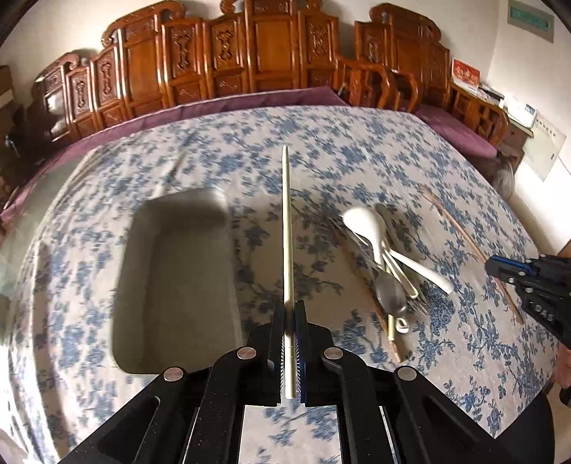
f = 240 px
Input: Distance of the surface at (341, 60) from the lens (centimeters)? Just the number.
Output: 92.7
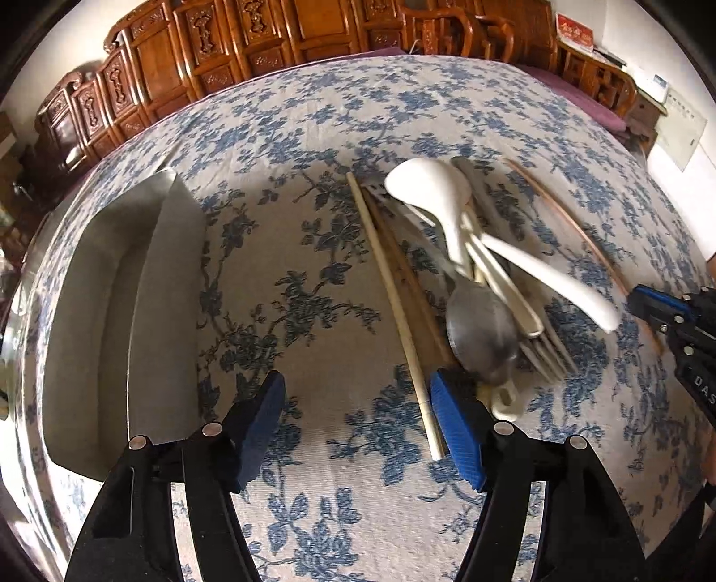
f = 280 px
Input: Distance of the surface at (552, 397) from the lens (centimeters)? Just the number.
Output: 11.1
